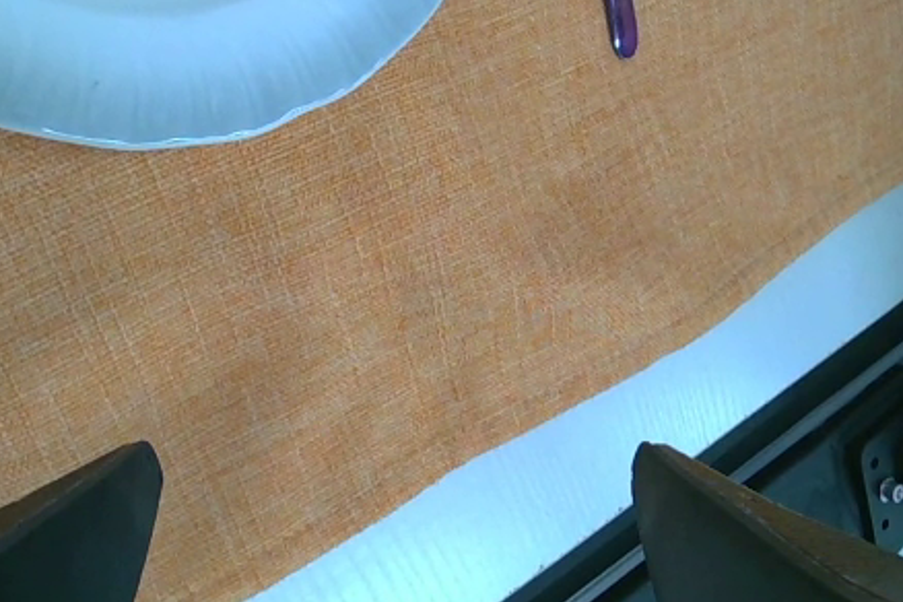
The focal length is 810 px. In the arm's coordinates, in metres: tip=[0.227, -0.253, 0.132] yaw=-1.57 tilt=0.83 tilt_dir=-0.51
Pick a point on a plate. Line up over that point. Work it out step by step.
Plate: at (95, 3)
Spot straight below the gripper: (221, 364)
Gap right in the image ≈ -0.034 m
Gap up in the image ≈ 0.095 m
Image right, in the arm's axes = (cos(yaw), sin(yaw)) = (cos(-1.57), sin(-1.57)) = (0.001, -1.000)
Image up, in the arm's axes = (-sin(yaw), cos(yaw)) = (1.000, 0.001)
Move = gap right · image right + gap up · image up = -0.034 · (0.001, -1.000) + 0.095 · (1.000, 0.001) = (0.095, 0.034) m
Target = tip + move = (0.227, -0.253) + (0.095, 0.034) = (0.322, -0.219) m
Distance to move = √(0.095² + 0.034²) = 0.101 m
Lined up before moving (within 0.02 m)? 0.101 ≥ 0.02, so no
